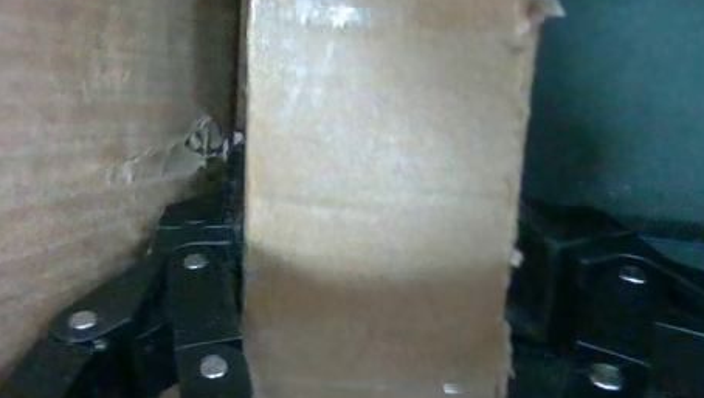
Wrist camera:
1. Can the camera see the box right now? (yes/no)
yes
